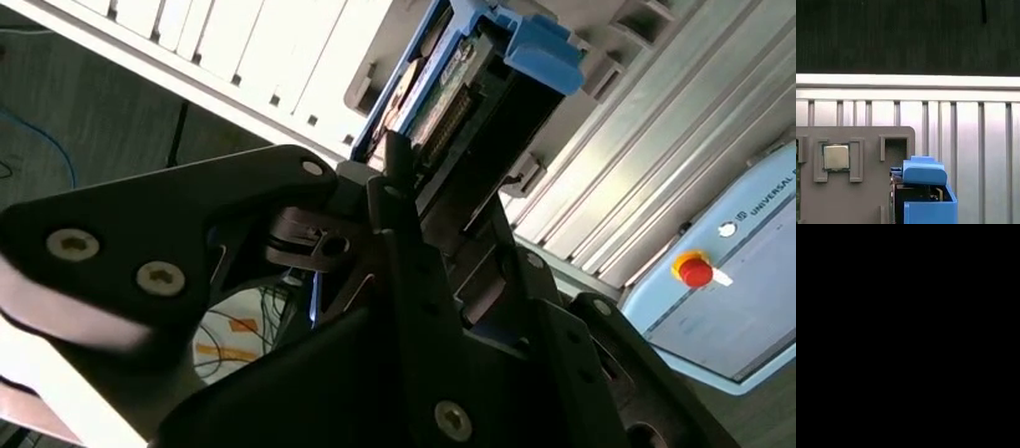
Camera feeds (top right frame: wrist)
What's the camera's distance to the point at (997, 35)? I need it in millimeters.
1389mm.
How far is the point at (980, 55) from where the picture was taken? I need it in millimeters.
1372mm.
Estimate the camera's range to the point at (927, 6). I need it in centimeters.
138cm.
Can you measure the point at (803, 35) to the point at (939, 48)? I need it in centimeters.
53cm.
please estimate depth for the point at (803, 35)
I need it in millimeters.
1331mm.
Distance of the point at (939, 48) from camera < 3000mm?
Yes.
